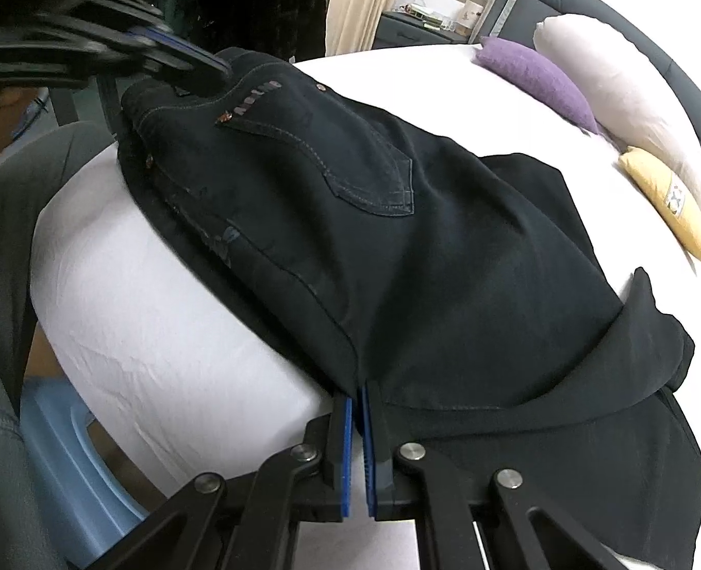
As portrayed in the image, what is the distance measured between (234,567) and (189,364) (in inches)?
4.78

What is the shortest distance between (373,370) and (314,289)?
0.147 feet

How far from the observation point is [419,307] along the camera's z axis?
0.142m

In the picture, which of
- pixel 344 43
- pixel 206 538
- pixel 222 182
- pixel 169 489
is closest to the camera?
pixel 206 538

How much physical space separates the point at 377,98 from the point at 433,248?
0.253 meters

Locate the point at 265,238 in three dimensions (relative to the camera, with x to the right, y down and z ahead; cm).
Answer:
(-4.1, -2.3, 14.9)

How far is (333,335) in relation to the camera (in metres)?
0.135

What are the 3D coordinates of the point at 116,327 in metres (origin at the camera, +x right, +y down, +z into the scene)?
(-0.134, 0.022, 0.143)

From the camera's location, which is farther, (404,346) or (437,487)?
(404,346)

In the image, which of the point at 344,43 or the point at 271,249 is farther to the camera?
the point at 344,43

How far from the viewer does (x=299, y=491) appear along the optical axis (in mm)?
66

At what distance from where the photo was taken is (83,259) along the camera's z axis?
16.0 cm

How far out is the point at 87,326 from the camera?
13.9 centimetres

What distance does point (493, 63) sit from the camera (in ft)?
2.002

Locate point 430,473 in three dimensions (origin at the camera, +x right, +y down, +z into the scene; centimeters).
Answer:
(2.0, 4.7, 6.7)

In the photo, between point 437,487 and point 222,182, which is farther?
point 222,182

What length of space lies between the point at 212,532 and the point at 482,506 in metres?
0.064

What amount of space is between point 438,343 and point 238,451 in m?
0.105

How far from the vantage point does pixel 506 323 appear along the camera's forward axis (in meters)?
0.146

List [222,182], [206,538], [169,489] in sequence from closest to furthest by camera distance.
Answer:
1. [206,538]
2. [169,489]
3. [222,182]

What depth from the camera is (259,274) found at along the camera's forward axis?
142 mm

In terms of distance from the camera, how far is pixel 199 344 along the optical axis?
14.7cm
